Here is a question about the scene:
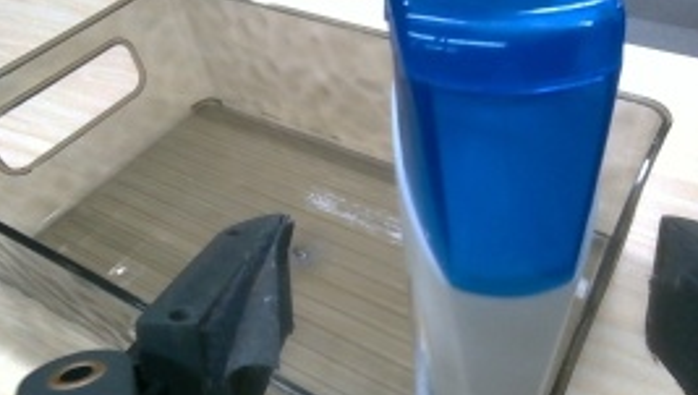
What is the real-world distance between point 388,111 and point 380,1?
0.17 metres

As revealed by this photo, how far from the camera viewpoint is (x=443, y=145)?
0.246 feet

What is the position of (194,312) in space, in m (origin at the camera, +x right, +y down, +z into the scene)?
(-0.018, 0.014, 0.071)

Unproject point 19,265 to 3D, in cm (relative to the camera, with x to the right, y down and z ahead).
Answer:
(-11.9, 2.5, 22.3)

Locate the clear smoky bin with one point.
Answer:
(260, 43)

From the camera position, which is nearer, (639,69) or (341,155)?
(341,155)

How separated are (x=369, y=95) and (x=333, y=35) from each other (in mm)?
34

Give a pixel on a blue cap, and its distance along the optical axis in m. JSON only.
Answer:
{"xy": [505, 160], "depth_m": 0.074}

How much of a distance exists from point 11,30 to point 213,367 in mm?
474

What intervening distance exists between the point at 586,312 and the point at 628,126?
0.315ft

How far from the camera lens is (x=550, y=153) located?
73mm

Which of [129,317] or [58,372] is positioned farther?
[129,317]

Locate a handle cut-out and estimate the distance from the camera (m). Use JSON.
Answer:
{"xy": [61, 111], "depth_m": 0.374}

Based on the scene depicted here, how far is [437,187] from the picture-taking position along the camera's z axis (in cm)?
7.8

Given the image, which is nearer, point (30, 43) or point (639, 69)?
point (639, 69)

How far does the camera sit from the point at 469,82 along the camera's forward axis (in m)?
0.07

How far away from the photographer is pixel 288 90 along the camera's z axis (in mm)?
317

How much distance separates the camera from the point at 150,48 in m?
0.32

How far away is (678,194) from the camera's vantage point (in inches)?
10.39

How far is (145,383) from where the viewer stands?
0.230ft
